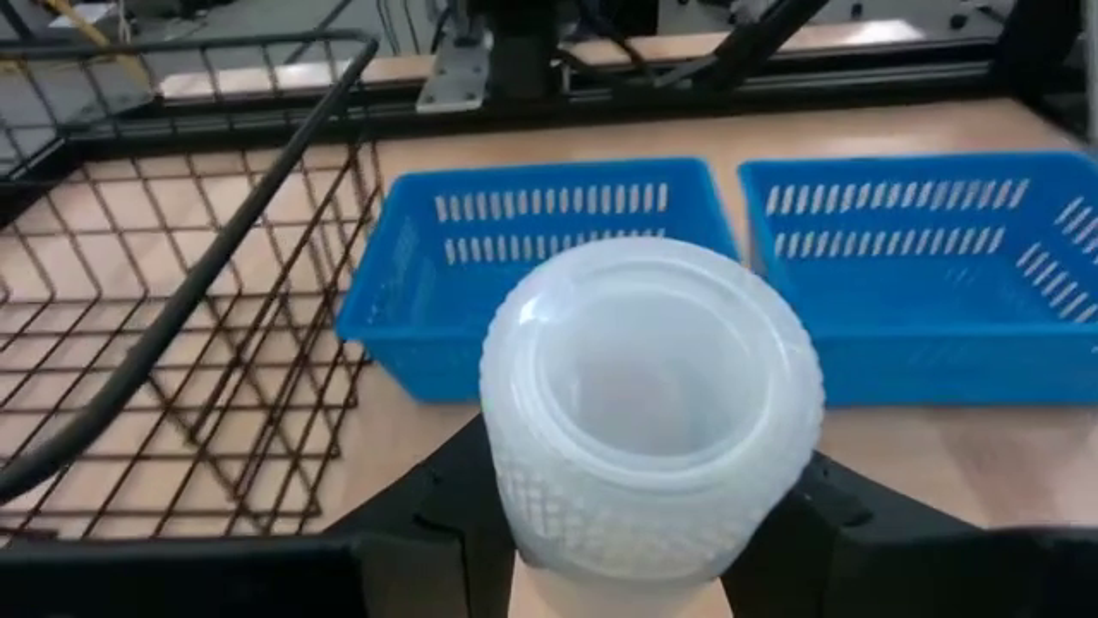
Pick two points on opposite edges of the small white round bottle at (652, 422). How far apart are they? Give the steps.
Actual size ≈ 3.6 cm
Edge pixels: (484, 422), (820, 422)
Size in the image = 820 - 484 = 336 px
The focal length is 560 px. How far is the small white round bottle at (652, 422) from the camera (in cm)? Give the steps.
Distance = focal length × actual size / size in the image = 560 × 3.6 / 336 = 6.0 cm
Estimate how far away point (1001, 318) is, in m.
0.255
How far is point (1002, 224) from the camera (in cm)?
26.9
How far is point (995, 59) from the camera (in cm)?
40.2
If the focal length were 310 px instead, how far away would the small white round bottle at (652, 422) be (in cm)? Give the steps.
Distance = focal length × actual size / size in the image = 310 × 3.6 / 336 = 3.3 cm
